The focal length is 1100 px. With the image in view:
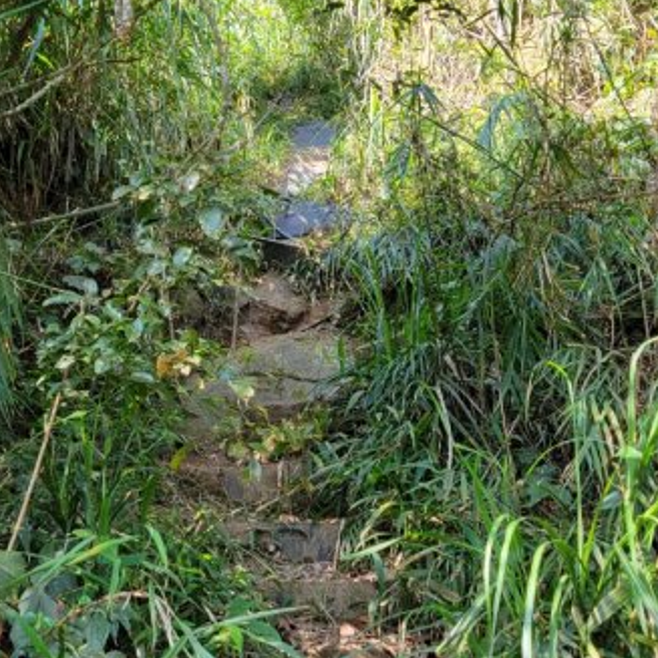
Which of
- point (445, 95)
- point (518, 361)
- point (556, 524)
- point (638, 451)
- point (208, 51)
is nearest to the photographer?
point (638, 451)

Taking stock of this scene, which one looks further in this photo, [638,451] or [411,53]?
[411,53]

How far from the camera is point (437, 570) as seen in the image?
10.9 ft

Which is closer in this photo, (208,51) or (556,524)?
(556,524)

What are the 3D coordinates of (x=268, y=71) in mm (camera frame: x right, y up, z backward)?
(-394, 1680, -7154)

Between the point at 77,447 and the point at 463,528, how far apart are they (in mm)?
1144

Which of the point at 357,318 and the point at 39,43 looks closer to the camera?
the point at 39,43

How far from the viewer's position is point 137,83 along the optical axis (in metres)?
4.22

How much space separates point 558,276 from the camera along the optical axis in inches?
155

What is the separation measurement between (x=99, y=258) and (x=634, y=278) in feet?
6.16

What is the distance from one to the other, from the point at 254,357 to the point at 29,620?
2.59 metres

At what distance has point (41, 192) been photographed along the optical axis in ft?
13.4

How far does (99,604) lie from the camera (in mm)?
2420

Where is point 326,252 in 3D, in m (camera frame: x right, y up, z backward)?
(-0.01, 0.38, -5.43)

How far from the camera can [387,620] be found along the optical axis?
3312 mm

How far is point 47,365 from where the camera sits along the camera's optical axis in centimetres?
317

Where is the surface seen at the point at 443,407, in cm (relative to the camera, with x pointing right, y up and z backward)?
(39, -27, -375)

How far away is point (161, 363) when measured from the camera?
3131mm

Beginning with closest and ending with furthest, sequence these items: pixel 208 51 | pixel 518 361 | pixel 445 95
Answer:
pixel 518 361 → pixel 208 51 → pixel 445 95

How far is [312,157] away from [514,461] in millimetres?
3551

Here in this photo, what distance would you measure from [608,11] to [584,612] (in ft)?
13.1

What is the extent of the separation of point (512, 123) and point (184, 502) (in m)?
2.22

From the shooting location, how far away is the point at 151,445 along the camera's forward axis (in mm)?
3466
